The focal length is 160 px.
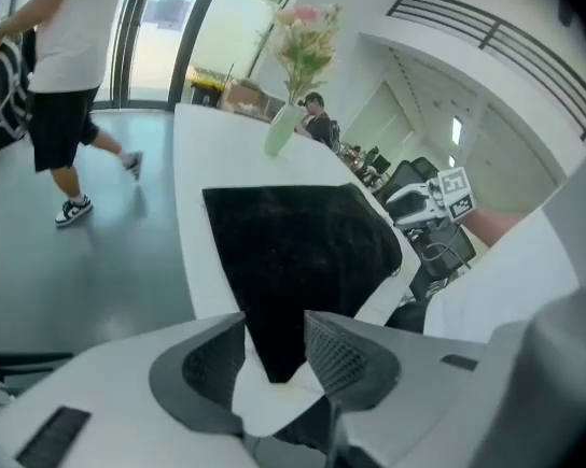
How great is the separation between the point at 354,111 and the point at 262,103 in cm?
231.8

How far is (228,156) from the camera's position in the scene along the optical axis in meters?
0.30

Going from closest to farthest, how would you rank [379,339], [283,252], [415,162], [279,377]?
1. [379,339]
2. [279,377]
3. [283,252]
4. [415,162]

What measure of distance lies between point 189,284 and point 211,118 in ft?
1.49

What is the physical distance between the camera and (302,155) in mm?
509

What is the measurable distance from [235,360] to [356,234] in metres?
0.30

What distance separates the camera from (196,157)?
246mm

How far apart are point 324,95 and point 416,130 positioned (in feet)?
13.05

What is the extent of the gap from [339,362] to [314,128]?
79.77 inches

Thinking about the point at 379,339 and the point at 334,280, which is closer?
the point at 379,339

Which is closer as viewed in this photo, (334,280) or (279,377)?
(279,377)

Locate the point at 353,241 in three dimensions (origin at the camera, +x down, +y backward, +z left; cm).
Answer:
(1.4, -30.7, -11.7)

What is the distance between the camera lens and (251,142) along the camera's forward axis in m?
0.38

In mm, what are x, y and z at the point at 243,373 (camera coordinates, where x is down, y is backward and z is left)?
(126, -116, 41)

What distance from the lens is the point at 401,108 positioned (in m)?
3.33

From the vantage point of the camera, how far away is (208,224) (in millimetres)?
186

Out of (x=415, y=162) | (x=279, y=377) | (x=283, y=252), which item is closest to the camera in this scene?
(x=279, y=377)

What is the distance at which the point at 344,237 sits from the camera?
0.30 m

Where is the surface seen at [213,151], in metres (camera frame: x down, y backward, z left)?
(-0.166, -0.281, 0.154)

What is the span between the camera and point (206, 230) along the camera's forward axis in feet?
0.59

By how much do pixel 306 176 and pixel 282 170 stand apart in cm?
7.4

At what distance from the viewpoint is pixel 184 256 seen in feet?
0.49

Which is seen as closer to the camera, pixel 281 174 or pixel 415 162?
pixel 281 174
